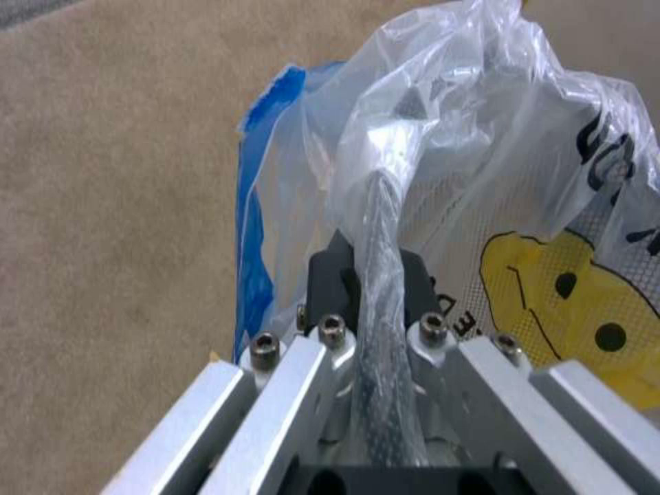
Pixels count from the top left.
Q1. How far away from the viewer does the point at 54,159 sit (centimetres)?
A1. 42.2 cm

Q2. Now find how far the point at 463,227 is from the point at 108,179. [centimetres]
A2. 45.6 cm

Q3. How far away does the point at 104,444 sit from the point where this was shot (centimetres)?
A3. 35.5 cm

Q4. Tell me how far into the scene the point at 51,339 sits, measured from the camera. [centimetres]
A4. 36.3 cm

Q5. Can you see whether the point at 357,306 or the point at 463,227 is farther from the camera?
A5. the point at 463,227

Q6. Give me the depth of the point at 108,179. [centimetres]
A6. 44.4 cm

